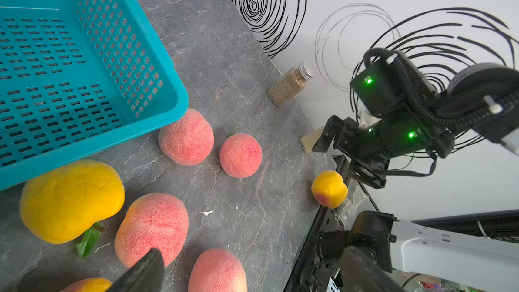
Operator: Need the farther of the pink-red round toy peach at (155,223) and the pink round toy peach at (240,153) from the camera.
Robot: pink round toy peach
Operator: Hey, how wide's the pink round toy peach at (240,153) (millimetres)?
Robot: 70
